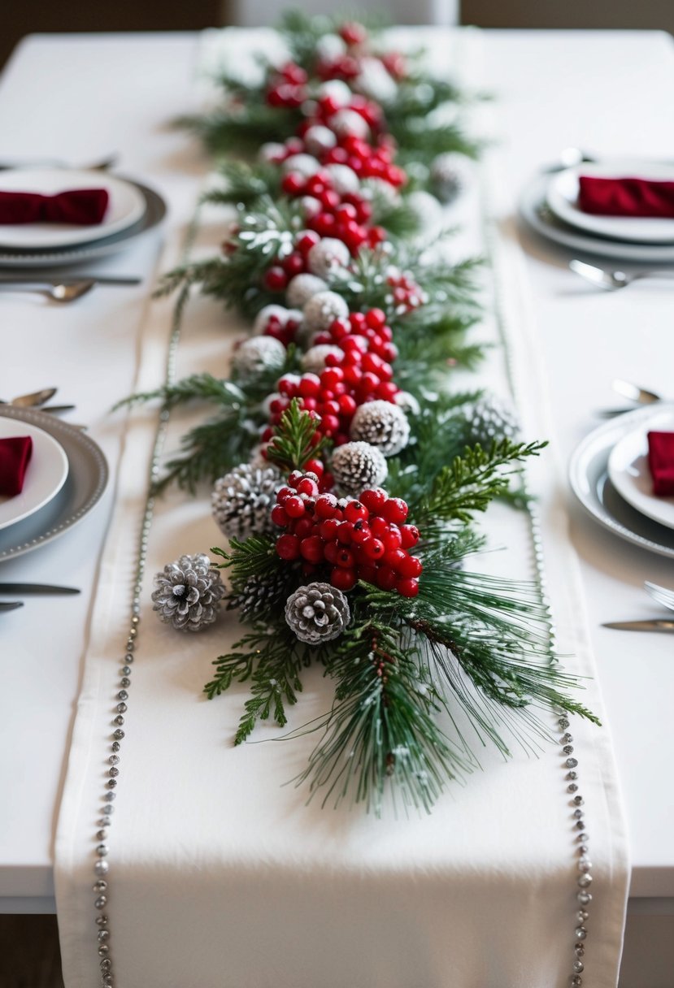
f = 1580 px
Between the red berry cluster at <343, 376> and the spot at pixel <304, 239>, the one more in the foreground is the red berry cluster at <343, 376>.
Seen from the camera, the frosted silver pinecone at <245, 500> lies at a depth of 1.113 m.
The actual distance between the red berry cluster at <343, 376> and the frosted silver pinecone at <245, 500> is close to 0.143 m.
The evergreen sprig at <294, 439> lies at roughly 1.102 m from the camera.
The z-distance from the camera to the spot at pixel <98, 575> is 1.135 m.
The spot at pixel <304, 239> lies at a distance from the evergreen sprig at <294, 439> of about 0.361 m.
The distance of the spot at pixel <98, 575> from the spot at pixel <589, 542> is about 0.359 m.
